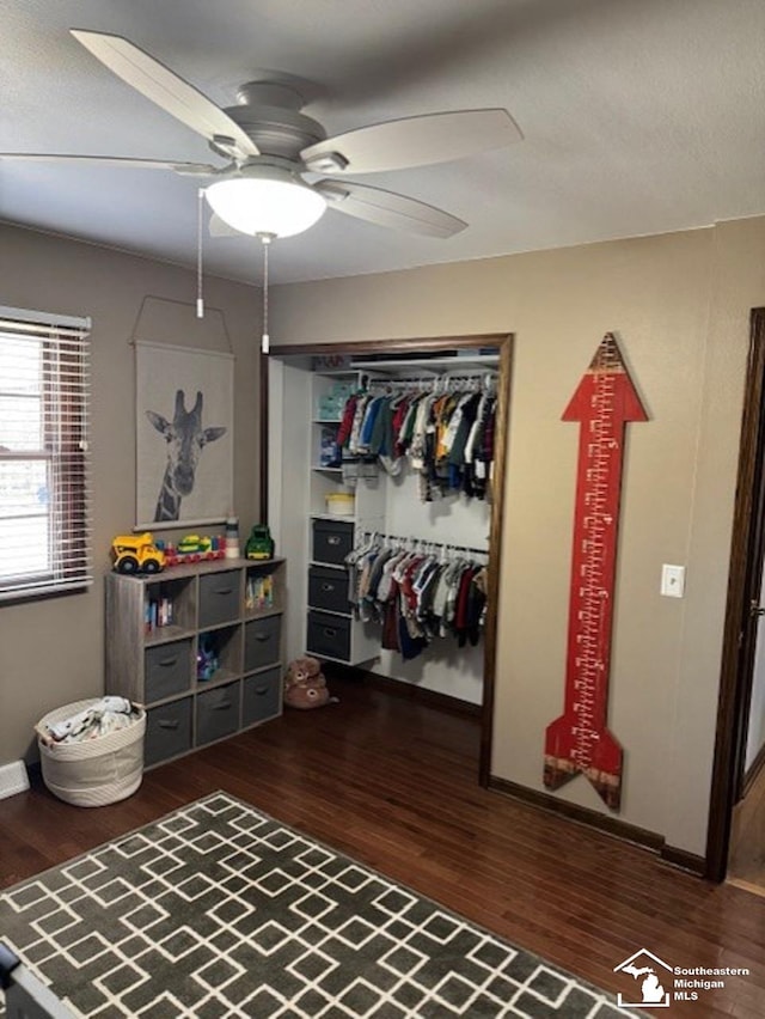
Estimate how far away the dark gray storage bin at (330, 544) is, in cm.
445.7
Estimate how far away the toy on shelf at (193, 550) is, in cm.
384.2
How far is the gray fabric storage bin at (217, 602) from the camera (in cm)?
369.7
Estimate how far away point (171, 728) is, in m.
3.49
